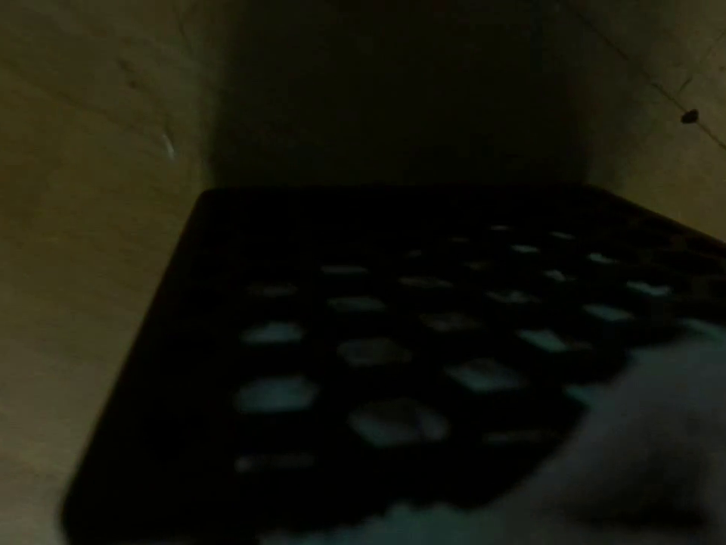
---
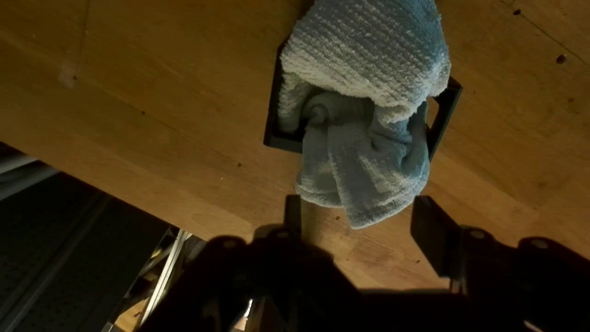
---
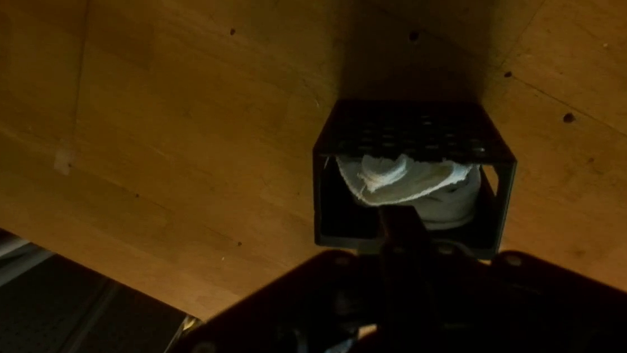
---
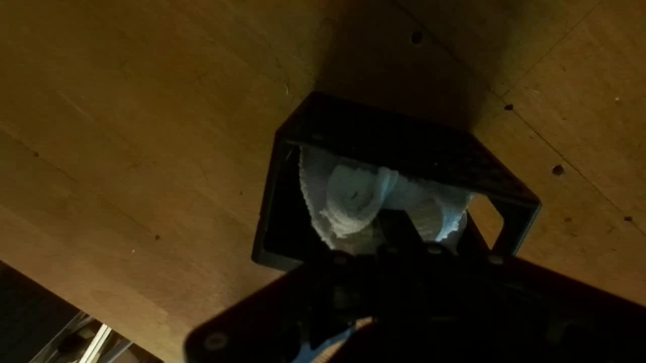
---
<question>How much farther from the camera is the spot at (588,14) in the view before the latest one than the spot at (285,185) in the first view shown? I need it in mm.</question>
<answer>146</answer>
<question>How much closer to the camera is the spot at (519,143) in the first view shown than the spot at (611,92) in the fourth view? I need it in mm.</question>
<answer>89</answer>
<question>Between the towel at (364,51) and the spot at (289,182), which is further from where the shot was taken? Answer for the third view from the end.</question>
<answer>spot at (289,182)</answer>
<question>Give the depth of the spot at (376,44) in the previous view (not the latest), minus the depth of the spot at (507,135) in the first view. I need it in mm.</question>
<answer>186</answer>
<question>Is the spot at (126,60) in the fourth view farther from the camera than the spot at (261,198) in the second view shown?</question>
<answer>no</answer>
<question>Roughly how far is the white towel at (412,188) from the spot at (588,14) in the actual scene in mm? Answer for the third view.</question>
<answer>222</answer>
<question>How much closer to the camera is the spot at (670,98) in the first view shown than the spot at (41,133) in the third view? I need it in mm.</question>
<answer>300</answer>
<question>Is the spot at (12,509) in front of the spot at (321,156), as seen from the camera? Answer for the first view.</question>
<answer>no</answer>
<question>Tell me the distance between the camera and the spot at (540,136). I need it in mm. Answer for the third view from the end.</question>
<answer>381</answer>
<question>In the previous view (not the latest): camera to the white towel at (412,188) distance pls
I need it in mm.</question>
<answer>256</answer>
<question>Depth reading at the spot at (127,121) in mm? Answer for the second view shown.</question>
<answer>431</answer>
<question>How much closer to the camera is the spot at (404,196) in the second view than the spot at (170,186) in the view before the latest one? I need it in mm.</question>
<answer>239</answer>
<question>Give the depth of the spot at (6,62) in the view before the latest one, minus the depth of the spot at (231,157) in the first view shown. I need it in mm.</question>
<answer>276</answer>
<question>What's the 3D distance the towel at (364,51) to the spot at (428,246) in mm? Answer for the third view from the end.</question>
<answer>125</answer>
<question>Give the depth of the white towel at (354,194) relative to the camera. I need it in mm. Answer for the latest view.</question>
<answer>178</answer>
